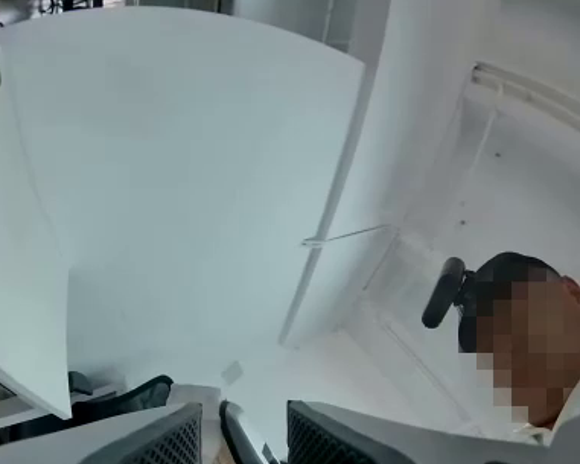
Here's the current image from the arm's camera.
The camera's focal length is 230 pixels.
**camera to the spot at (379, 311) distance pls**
Around 246.1 centimetres.

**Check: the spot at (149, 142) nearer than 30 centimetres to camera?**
No.

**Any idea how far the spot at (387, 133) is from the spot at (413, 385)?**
Around 255.2 centimetres.

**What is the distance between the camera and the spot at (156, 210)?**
Around 84.2 centimetres.

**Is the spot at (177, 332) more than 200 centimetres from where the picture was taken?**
No.

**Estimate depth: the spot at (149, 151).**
Around 73.2 centimetres.

